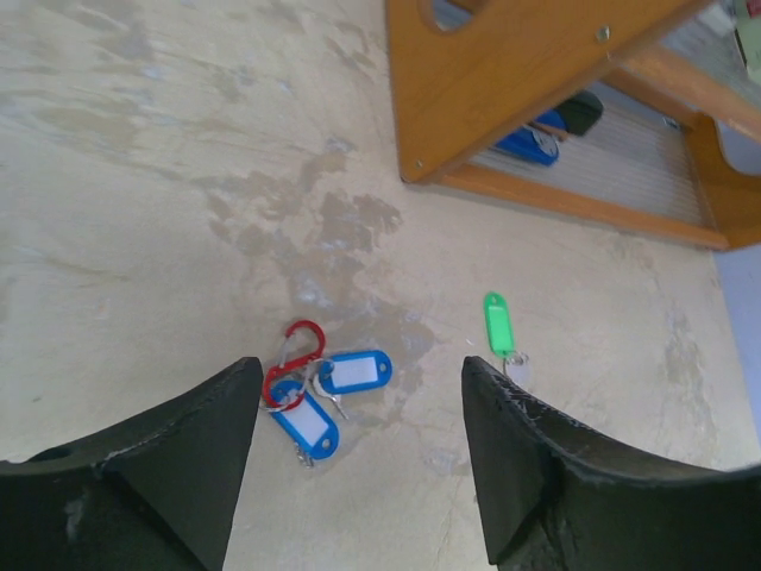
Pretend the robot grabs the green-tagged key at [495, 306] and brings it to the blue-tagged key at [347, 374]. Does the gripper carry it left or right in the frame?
left
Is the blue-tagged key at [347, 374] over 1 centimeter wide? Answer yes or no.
yes
